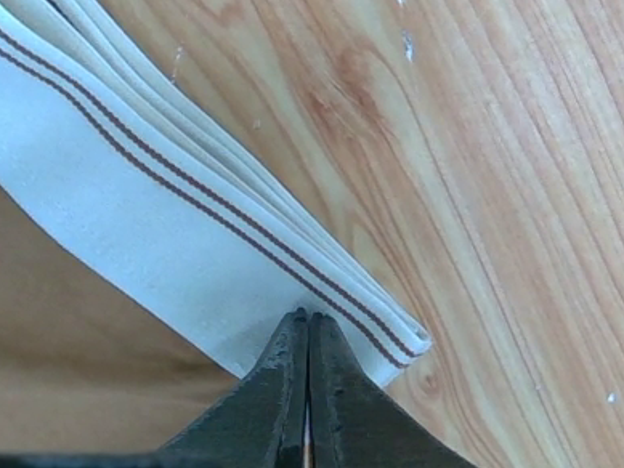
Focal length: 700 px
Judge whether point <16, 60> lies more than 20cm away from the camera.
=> No
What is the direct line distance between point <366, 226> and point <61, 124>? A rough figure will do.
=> 6cm
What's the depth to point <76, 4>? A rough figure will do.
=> 13cm
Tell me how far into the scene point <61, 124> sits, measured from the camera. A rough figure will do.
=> 14cm
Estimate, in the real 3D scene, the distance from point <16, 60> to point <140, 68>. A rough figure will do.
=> 2cm
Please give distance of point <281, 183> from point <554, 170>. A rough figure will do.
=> 6cm
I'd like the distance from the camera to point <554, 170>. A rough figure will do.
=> 14cm
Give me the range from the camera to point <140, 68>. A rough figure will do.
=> 14cm
